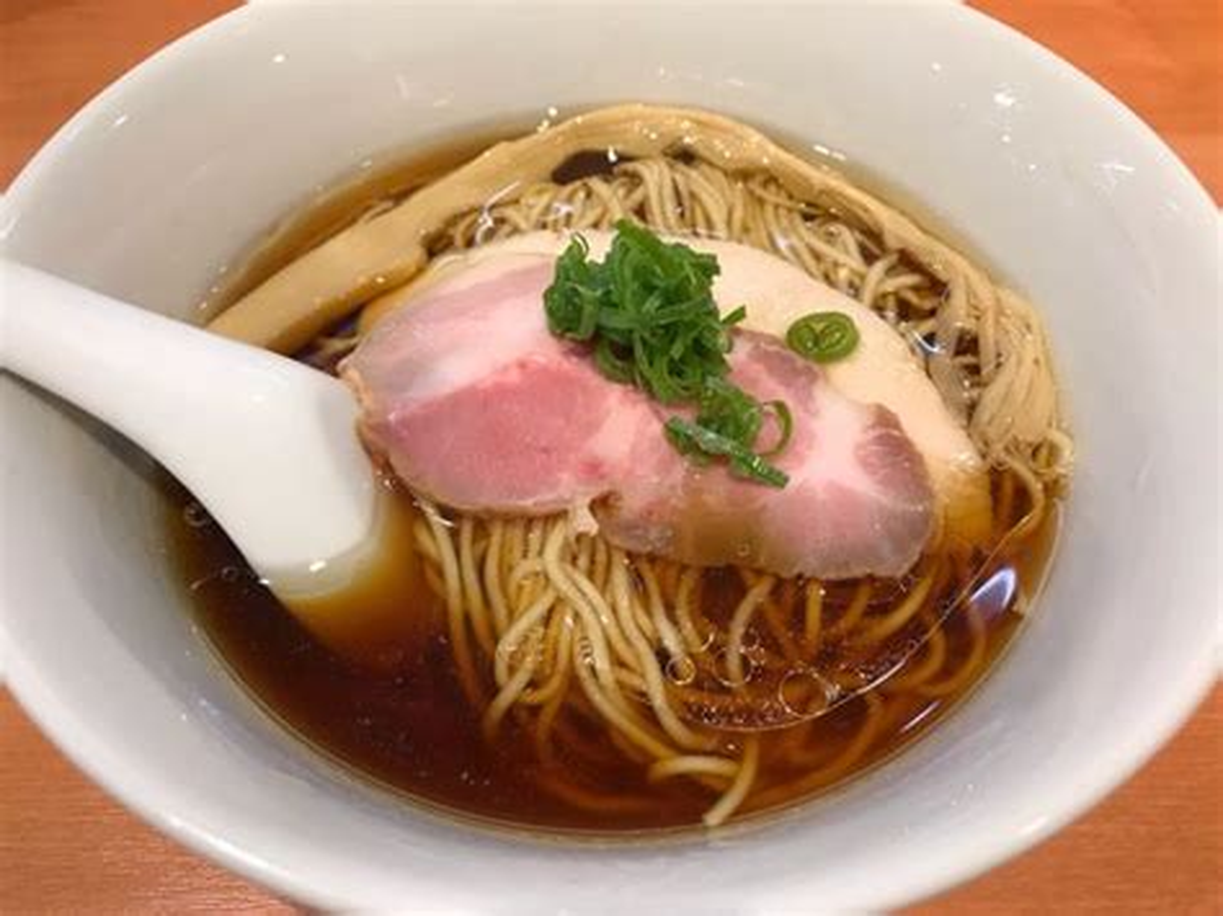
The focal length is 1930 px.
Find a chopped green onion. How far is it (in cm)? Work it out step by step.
Pixel: (664, 341)
Opposite edges: (576, 238), (785, 483)
Apparent size = sqrt((785 - 576)**2 + (483 - 238)**2) = 322 px
True size ~ 5.2 cm
Distance from the camera = focal length * true size / apparent size = 1930 * 5.2 / 322 = 31.2 cm
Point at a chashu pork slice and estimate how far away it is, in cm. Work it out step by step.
Pixel: (612, 445)
Opposite edges: (349, 357), (932, 527)
Apparent size = sqrt((932 - 349)**2 + (527 - 357)**2) = 607 px
True size ~ 10.1 cm
Distance from the camera = focal length * true size / apparent size = 1930 * 10.1 / 607 = 32.1 cm
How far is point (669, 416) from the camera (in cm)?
31.6
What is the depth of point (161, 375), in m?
0.30
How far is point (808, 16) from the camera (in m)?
0.36
